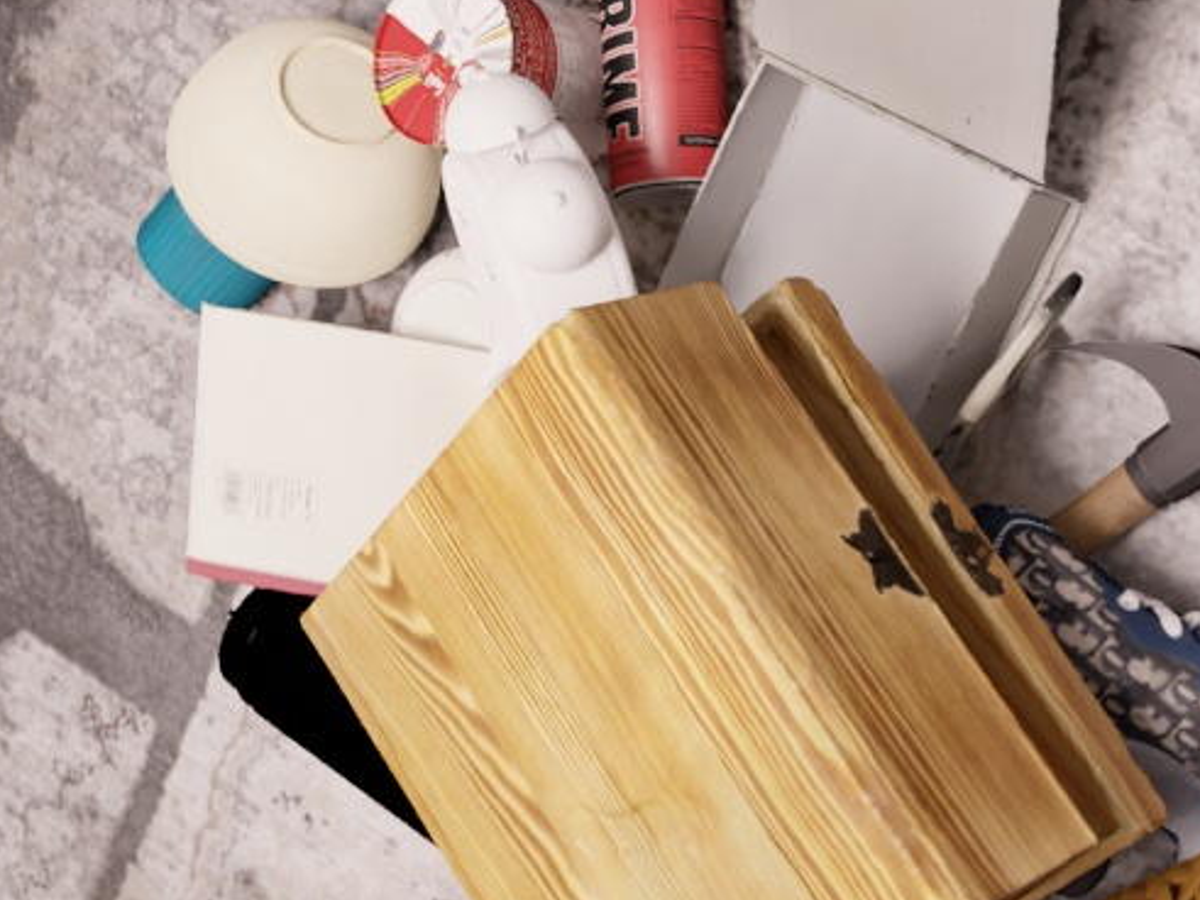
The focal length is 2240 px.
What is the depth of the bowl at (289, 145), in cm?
118.2
